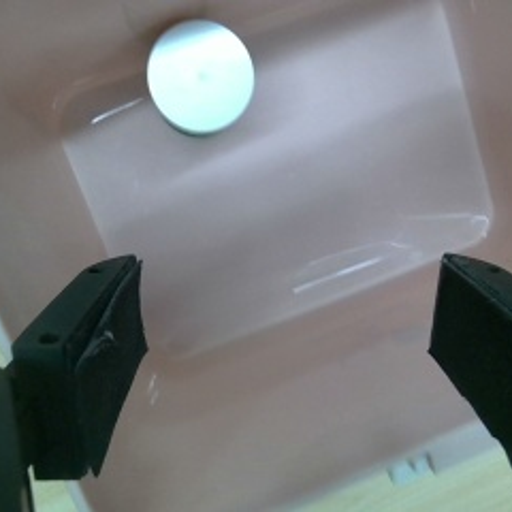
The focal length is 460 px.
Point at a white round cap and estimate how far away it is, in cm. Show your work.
Pixel: (201, 75)
Edges: (148, 76), (252, 76)
Size in pixels = 252 − 148 = 104 px
True size ≈ 3.9 cm
Distance from the camera = focal length × true size / size in pixels = 460 × 3.9 / 104 = 17.2 cm
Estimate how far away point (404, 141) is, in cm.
24.4
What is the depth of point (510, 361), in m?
0.077
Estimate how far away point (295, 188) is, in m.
0.241
